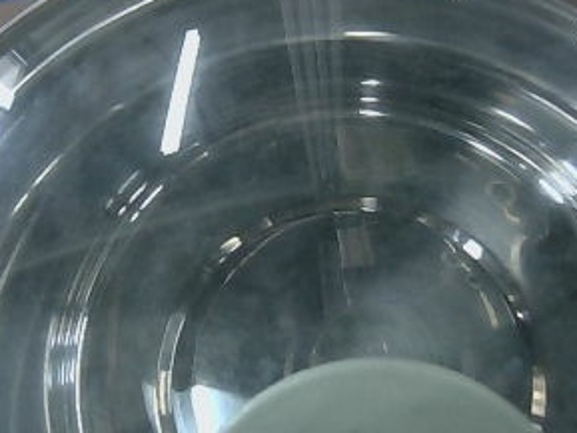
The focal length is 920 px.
depth reading for the spot at column 372, row 92 - 23.9 centimeters
depth reading for the spot at column 168, row 184 - 24.6 centimeters
depth reading for the spot at column 522, row 42 - 22.0 centimeters
depth reading for the spot at column 312, row 10 - 22.6 centimeters
depth reading for the spot at column 148, row 258 - 25.5 centimeters
depth reading for the spot at column 24, row 116 - 22.1 centimeters
the spot at column 564, row 250 range from camera - 24.6 centimeters
